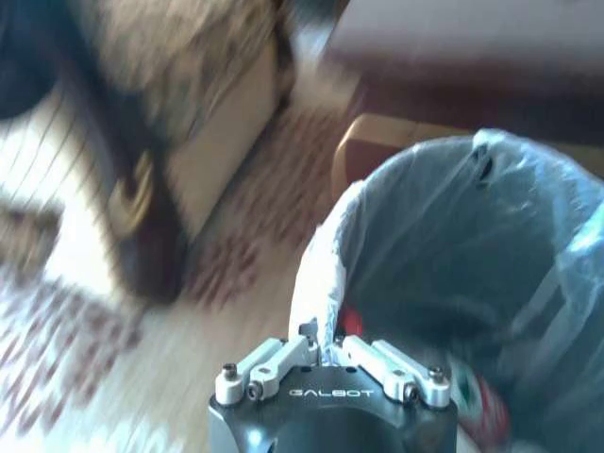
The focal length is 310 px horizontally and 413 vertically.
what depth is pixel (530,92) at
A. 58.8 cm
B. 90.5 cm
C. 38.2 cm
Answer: C
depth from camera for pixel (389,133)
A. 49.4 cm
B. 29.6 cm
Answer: A
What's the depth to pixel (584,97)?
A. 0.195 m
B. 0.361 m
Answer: B
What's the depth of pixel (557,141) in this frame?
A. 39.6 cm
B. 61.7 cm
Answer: A
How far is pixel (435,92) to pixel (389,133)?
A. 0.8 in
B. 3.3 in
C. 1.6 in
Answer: B
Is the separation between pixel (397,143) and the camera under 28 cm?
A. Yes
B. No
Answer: B
